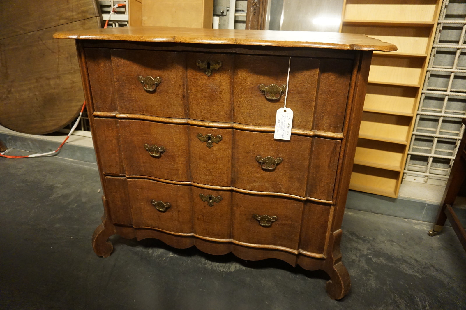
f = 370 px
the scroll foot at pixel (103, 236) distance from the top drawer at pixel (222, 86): 0.7 metres
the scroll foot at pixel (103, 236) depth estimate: 1.3 metres
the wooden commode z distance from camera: 1.1 metres
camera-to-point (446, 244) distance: 1.5 metres
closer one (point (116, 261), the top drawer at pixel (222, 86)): the top drawer at pixel (222, 86)
